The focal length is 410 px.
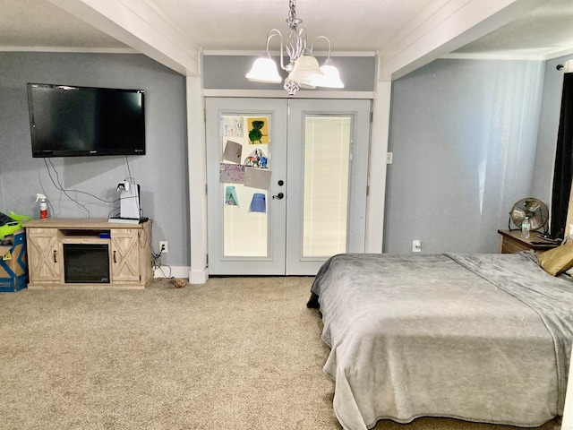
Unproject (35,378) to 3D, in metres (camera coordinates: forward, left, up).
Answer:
(2.57, 1.56, -1.01)

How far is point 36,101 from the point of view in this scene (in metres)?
3.67

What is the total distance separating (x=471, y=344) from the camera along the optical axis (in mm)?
2096

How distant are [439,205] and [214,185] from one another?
7.94 feet

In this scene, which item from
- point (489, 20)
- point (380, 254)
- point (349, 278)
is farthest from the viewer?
point (380, 254)

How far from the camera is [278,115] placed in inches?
169

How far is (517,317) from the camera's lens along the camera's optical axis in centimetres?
214

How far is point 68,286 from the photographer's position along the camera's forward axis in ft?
13.5

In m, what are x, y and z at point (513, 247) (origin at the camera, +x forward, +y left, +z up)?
(3.84, -2.10, -0.30)

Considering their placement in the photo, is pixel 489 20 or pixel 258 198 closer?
pixel 489 20

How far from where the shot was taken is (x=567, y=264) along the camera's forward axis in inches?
107

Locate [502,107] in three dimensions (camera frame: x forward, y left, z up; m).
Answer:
(4.27, -2.23, 1.11)

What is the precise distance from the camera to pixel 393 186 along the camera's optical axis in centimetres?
443

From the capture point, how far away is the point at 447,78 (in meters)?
4.25

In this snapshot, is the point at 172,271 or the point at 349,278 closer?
the point at 349,278

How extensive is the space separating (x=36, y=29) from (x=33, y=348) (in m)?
2.59

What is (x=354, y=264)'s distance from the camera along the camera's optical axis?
302 centimetres

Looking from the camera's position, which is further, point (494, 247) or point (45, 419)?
point (494, 247)

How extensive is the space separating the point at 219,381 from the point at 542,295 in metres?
1.98

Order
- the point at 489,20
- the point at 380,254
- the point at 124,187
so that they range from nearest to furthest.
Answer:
the point at 489,20 → the point at 380,254 → the point at 124,187

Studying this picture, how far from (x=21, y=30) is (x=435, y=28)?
3365 millimetres

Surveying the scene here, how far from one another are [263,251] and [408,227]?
5.25 ft

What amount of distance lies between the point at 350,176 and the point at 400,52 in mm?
1359
